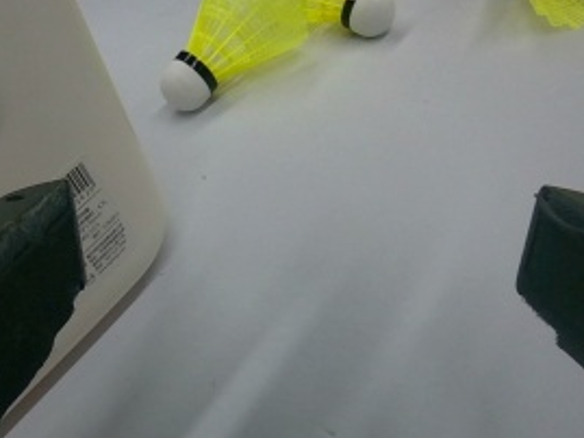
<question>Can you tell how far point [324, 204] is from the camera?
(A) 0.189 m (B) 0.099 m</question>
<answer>(A) 0.189 m</answer>
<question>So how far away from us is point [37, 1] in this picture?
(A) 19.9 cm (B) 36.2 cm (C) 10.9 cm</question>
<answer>(C) 10.9 cm</answer>
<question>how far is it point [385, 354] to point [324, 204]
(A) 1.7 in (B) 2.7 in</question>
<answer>(B) 2.7 in</answer>
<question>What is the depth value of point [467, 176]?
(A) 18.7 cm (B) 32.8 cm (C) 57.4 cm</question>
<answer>(A) 18.7 cm</answer>
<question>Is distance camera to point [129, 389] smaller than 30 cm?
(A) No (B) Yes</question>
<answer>(B) Yes</answer>
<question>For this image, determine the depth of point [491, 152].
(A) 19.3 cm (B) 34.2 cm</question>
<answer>(A) 19.3 cm</answer>
